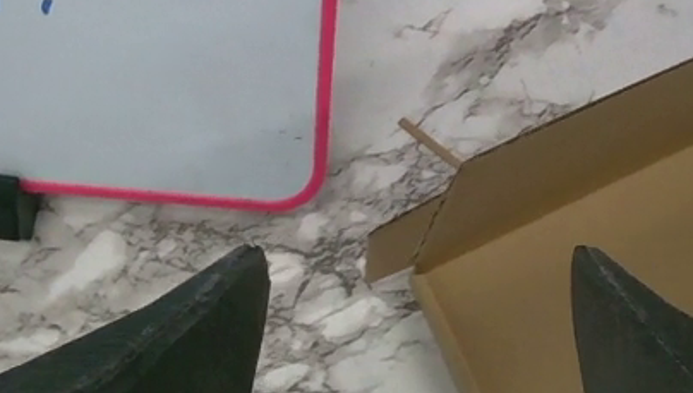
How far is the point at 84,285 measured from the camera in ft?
1.205

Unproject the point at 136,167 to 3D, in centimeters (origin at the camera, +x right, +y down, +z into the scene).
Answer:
(-8.9, -1.3, 33.7)

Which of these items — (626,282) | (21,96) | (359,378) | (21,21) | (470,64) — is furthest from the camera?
(470,64)

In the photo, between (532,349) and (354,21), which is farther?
(354,21)

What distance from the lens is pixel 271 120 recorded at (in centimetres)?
31.7

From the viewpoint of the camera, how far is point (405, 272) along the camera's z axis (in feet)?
1.181

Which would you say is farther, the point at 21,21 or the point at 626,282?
the point at 21,21

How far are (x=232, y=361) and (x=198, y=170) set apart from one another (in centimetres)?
21.6

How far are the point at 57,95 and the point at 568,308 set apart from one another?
9.95 inches

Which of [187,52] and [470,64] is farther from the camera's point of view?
[470,64]

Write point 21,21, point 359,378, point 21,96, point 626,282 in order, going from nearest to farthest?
point 626,282
point 21,21
point 21,96
point 359,378

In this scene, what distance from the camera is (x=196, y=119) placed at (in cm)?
31.9

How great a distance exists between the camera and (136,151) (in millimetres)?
331

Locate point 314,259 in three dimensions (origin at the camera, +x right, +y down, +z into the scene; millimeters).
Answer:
(-14, 31, 371)

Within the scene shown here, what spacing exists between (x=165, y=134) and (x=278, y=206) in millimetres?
58

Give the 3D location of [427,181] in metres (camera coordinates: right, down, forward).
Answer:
(0.042, -0.008, 0.380)

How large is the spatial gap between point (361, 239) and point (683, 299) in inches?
6.71

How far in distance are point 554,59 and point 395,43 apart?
88mm

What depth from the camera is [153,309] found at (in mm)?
114

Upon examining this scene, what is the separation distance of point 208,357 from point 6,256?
0.288m

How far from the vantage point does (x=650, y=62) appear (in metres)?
0.395

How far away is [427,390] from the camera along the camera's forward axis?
361 millimetres

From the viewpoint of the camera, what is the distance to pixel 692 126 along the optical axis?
33.5 cm
